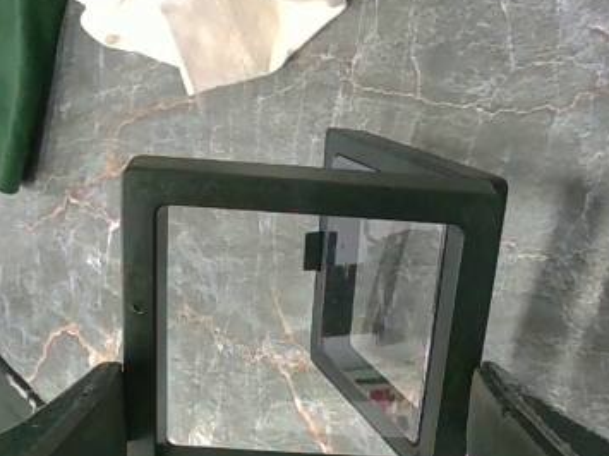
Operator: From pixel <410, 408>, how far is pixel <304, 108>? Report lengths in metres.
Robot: About 0.126 m
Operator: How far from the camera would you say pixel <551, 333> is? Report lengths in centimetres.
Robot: About 18.2 cm
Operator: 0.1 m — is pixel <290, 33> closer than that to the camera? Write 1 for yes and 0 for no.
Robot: 0
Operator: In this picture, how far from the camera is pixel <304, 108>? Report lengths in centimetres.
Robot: About 24.8 cm
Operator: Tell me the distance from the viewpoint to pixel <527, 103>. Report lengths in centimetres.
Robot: About 19.0 cm
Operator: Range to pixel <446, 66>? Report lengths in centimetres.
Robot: About 20.8 cm
